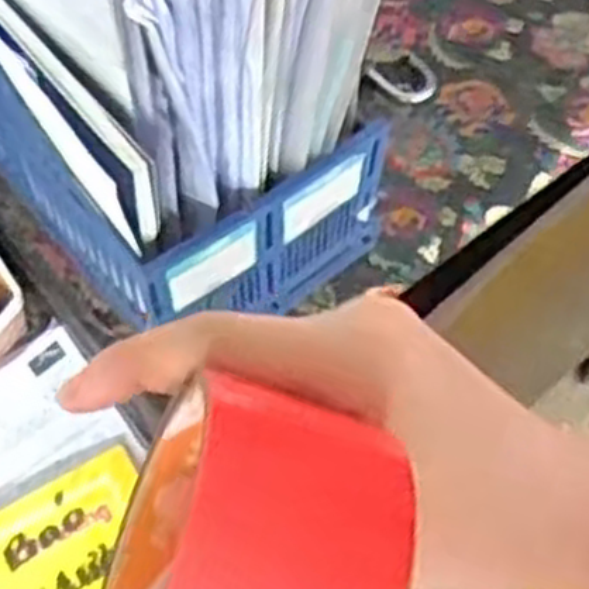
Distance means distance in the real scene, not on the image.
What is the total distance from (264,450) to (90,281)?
1.642ft

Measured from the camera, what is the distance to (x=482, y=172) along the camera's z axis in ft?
2.563

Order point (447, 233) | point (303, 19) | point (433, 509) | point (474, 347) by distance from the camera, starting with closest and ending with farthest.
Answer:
point (433, 509)
point (303, 19)
point (447, 233)
point (474, 347)

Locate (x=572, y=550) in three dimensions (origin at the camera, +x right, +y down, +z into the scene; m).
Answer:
(0.072, 0.066, 0.299)

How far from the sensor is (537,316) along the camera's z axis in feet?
4.745

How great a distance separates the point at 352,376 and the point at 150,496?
63 millimetres

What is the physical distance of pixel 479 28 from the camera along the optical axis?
84.4 centimetres

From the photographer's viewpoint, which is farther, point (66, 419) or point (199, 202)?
point (66, 419)

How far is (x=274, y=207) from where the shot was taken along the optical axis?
0.623 meters

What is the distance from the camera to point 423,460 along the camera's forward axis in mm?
275

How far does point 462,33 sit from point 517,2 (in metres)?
0.053

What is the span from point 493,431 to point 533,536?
2.8cm

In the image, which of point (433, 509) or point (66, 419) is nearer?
point (433, 509)

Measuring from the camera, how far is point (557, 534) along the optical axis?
0.975 feet

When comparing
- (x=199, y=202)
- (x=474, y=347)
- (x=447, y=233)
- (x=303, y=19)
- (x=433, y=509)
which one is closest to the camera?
(x=433, y=509)

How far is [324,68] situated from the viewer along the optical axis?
0.586m

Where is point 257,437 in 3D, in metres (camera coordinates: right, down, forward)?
(-0.008, 0.032, 0.248)

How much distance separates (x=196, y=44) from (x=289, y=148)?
124 mm

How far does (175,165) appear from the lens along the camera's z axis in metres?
0.590

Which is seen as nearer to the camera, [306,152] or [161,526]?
[161,526]

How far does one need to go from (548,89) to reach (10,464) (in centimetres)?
46.5

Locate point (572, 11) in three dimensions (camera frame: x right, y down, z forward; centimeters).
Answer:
(20.7, -21.2, 85.3)

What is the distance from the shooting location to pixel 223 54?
1.722 ft
